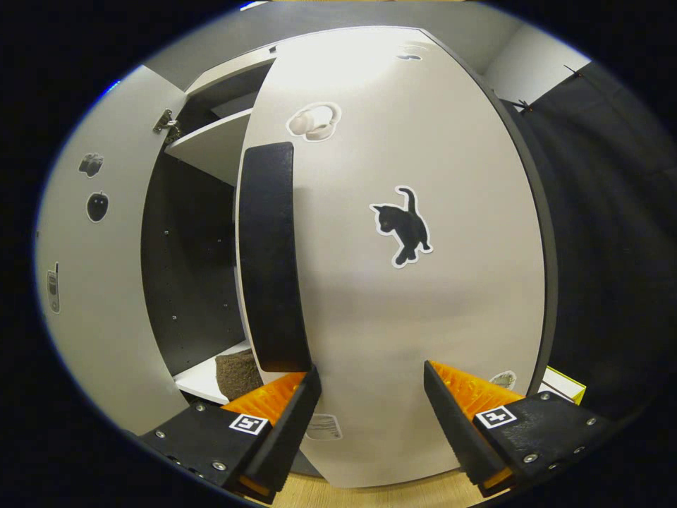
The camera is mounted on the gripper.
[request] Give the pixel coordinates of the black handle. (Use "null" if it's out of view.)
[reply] (270, 257)
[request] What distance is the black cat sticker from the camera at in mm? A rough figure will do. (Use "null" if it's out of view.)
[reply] Roughly 147 millimetres.
